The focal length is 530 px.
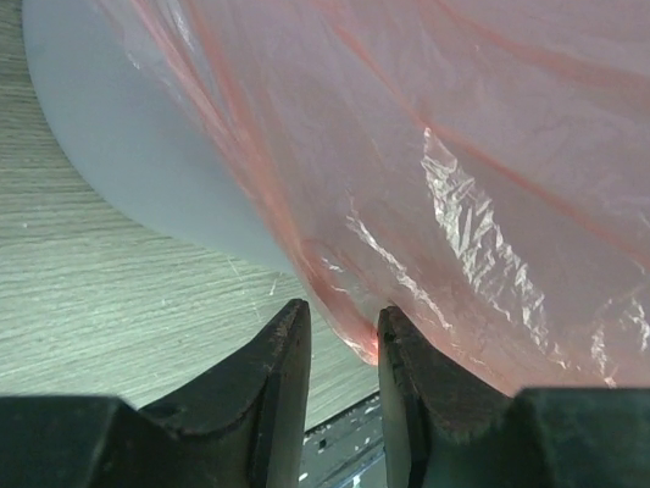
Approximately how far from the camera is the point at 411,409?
2.98 inches

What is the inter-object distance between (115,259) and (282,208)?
0.505 ft

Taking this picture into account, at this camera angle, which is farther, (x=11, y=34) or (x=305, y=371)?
(x=11, y=34)

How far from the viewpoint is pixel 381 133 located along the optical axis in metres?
0.11

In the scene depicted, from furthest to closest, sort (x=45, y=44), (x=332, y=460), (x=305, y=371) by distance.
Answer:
(x=332, y=460), (x=45, y=44), (x=305, y=371)

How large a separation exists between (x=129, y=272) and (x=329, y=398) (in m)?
0.21

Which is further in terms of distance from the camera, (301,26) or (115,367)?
(115,367)

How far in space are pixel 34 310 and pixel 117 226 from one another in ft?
0.17

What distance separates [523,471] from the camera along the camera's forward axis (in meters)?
0.04

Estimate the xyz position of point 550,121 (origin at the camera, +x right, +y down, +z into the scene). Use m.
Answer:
(0.045, -0.024, 0.102)

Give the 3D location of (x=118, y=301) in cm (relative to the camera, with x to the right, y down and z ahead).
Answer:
(-10.1, 2.9, 26.5)

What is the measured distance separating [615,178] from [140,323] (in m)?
0.24

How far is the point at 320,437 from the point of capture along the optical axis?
0.41 metres

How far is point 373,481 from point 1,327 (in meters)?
0.36

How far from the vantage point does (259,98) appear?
0.13 m

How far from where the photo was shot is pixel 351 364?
17.04 inches

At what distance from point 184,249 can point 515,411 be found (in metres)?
0.27

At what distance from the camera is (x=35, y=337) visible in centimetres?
23.5

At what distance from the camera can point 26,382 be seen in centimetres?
23.5

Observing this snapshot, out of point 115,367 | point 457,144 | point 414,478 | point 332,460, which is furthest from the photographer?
point 332,460

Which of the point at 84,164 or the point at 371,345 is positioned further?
the point at 84,164

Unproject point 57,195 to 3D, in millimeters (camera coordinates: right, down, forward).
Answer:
(-116, -21, 235)

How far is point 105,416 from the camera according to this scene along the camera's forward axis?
3.4 centimetres
